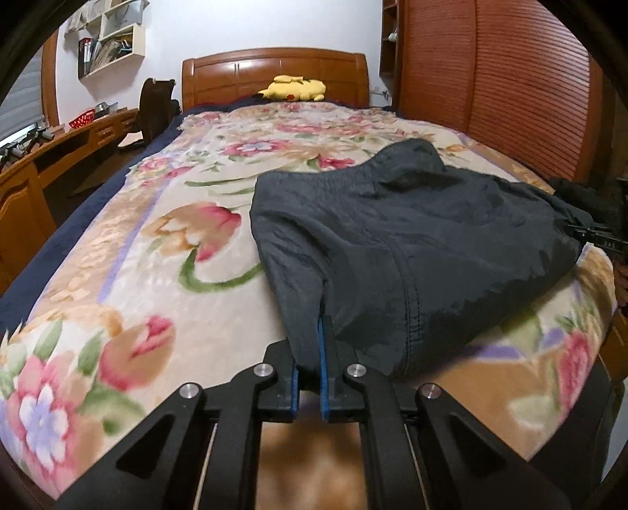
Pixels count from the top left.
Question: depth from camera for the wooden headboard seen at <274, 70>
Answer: 135.8 cm

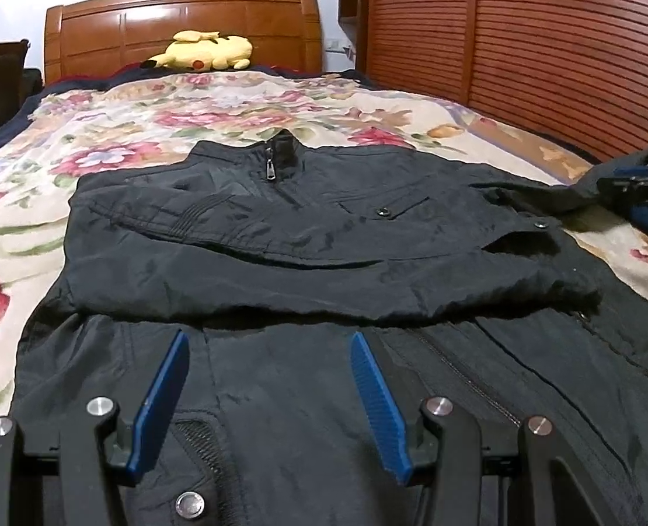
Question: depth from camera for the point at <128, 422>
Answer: 6.5 cm

